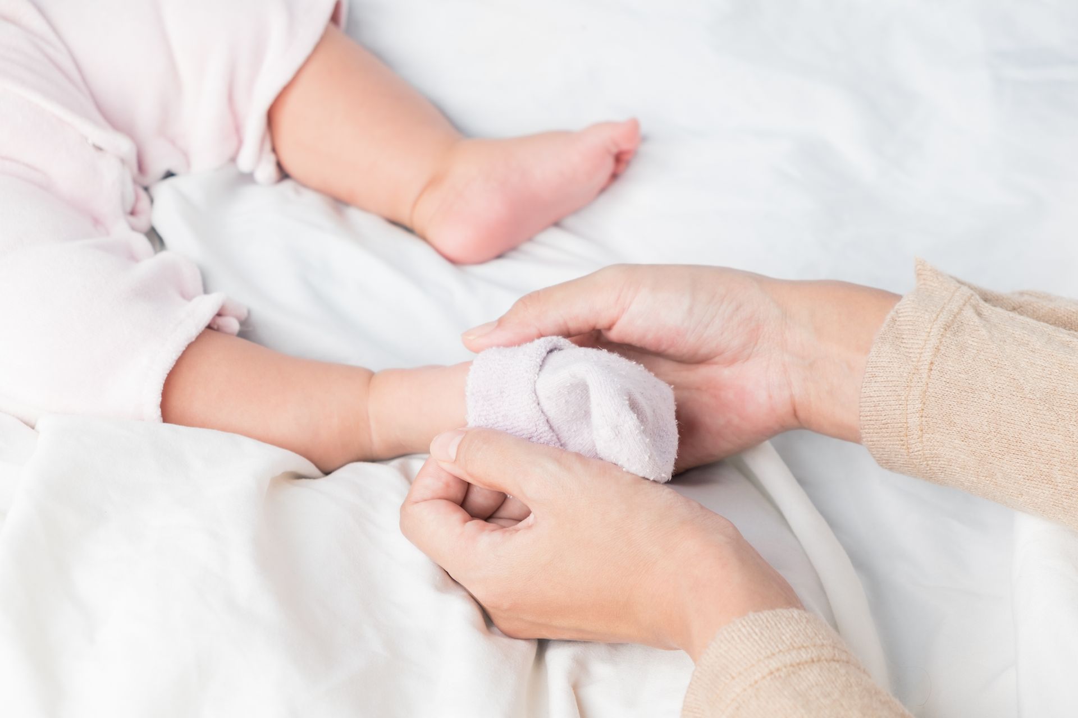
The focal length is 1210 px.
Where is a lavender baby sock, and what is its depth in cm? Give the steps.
Location: (577, 404)
Opposite edges: (469, 372), (676, 434)
Apparent size = √((676 - 469)² + (434 - 372)²) = 216 px
Real size ≈ 8.3 cm
Depth = focal length × real size / apparent size = 1210 × 8.3 / 216 = 46.5 cm
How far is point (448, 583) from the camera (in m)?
0.458
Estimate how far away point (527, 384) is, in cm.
46.9
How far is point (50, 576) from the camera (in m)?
0.415
